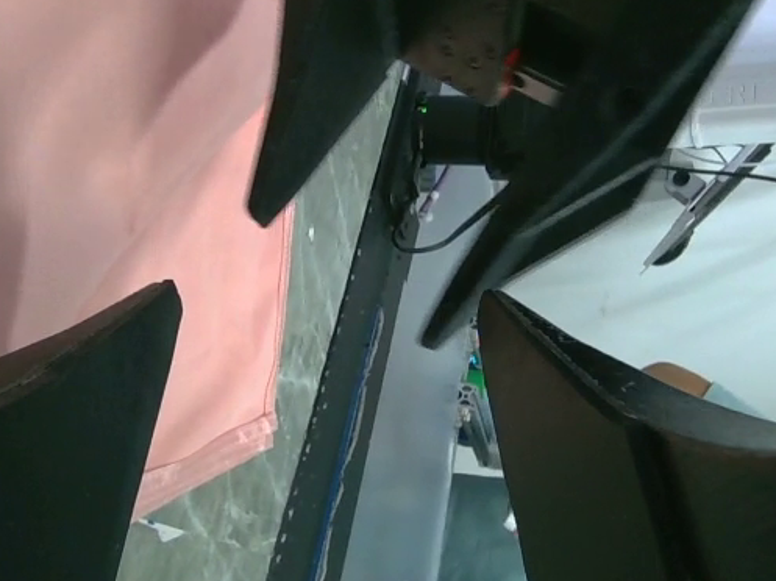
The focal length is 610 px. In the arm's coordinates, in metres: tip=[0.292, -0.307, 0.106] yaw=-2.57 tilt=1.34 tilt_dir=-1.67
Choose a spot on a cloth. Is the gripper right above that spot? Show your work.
Cloth: pixel (64, 27)
Spot straight below the gripper: (39, 281)
Offset right in the image ≈ 0.006 m
Offset up in the image ≈ 0.078 m
Image right, in the arm's axes = (cos(yaw), sin(yaw)) = (cos(-2.57), sin(-2.57)) = (-0.841, -0.541)
Image up, in the arm's axes = (-sin(yaw), cos(yaw)) = (0.541, -0.841)
Move = offset right × image right + offset up × image up = 0.006 × (-0.841, -0.541) + 0.078 × (0.541, -0.841) = (0.037, -0.069) m
Goal = tip + move = (0.292, -0.307) + (0.037, -0.069) = (0.329, -0.376) m
Length of the move = √(0.037² + (-0.069)²) = 0.078 m
Lined up (within 0.02 m)? 0.078 ≥ 0.02, so no
